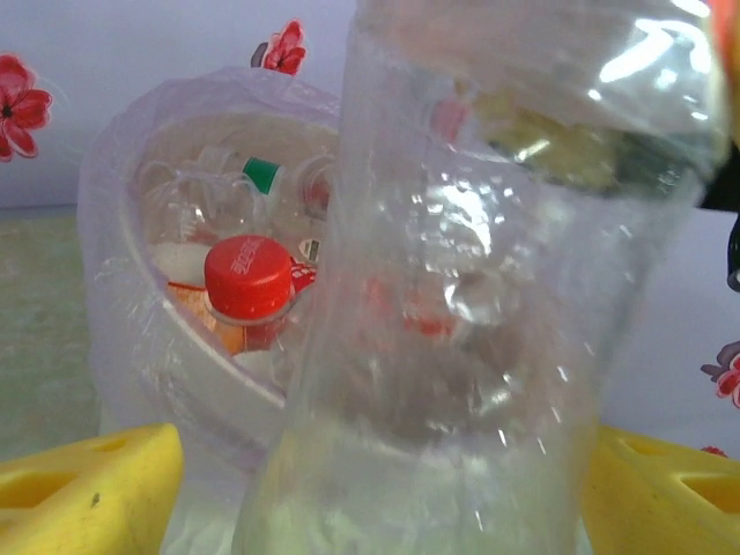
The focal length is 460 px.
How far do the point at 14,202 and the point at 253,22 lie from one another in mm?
366

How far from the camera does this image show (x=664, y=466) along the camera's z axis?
0.232ft

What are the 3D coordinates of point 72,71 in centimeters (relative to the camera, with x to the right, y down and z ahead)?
(-31.9, -22.0, 48.1)

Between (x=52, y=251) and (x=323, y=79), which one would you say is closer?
(x=52, y=251)

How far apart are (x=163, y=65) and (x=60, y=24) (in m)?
0.11

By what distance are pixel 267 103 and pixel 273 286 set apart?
180mm

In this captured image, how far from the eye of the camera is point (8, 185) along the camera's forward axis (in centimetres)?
52.0

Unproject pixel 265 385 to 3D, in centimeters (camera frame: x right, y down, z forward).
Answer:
(-3.5, 3.7, 15.4)

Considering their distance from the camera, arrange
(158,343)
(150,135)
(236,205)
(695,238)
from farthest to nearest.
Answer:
(695,238) > (236,205) > (150,135) > (158,343)

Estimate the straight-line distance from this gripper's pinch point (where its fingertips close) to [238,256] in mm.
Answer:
85

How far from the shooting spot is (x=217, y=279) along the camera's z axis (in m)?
0.15

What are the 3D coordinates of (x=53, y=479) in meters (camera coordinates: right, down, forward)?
(-0.049, 0.031, 0.070)

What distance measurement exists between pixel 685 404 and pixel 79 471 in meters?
0.80

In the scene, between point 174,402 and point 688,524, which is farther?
point 174,402

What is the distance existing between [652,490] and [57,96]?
61.3 centimetres

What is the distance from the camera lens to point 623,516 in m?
0.08

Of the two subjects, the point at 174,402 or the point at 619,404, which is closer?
the point at 174,402

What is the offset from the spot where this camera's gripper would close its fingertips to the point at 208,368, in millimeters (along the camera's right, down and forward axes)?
(-56, 1, 58)

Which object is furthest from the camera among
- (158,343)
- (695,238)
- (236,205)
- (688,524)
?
(695,238)

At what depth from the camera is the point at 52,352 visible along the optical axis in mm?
426

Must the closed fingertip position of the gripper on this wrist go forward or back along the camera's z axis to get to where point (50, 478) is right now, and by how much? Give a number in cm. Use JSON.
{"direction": "back", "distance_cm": 2.5}

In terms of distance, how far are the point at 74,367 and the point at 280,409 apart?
0.37 m

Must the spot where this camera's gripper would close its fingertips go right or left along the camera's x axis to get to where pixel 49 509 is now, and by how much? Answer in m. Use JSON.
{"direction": "left", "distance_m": 0.043}

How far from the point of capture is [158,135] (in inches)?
8.99

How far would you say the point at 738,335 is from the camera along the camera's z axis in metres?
0.61

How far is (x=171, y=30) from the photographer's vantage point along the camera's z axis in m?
0.52

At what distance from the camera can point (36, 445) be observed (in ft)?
1.20
